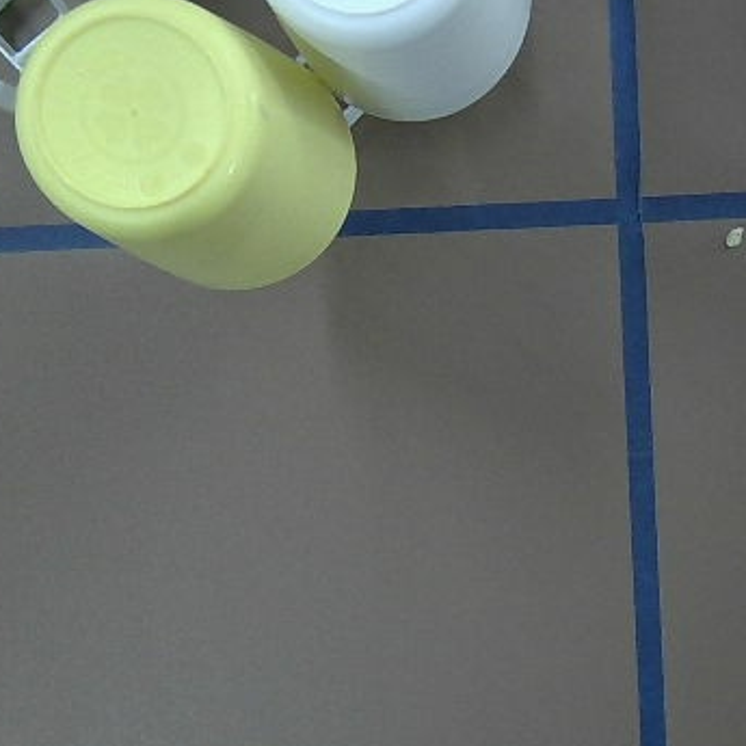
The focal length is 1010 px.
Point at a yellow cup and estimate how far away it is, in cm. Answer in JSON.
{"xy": [171, 135], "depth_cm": 22.9}
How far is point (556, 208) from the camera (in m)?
0.383
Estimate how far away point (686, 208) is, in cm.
38.2
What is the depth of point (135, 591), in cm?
38.9
